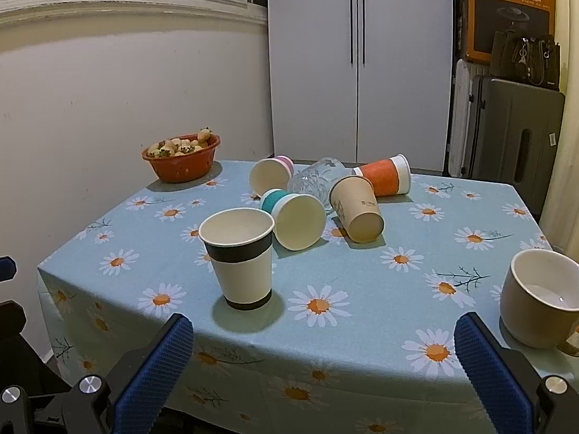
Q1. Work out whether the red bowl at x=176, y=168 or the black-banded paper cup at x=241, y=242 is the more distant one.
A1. red bowl

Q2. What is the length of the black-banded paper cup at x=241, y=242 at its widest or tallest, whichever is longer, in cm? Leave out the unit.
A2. 10.5

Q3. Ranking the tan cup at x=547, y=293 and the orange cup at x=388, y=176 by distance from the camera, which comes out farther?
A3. orange cup

